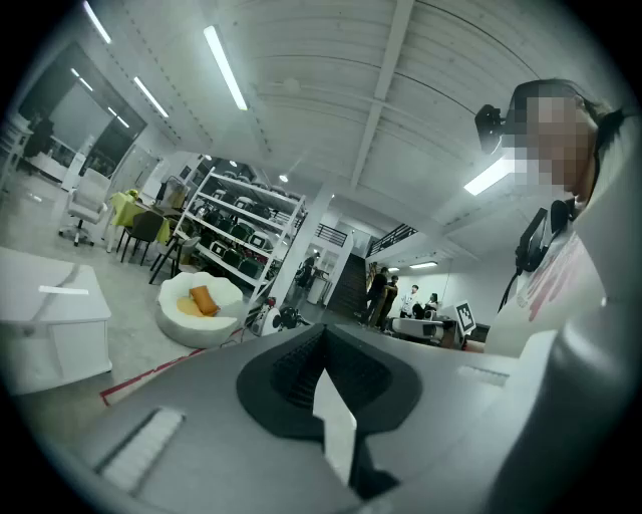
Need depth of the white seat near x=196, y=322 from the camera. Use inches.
37.6
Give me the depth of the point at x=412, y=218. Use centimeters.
254.3
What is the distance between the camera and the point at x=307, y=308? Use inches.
138.6
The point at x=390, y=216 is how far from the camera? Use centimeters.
257.6
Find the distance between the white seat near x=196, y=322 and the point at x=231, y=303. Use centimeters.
44.2
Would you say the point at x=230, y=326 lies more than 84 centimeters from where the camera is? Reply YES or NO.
YES
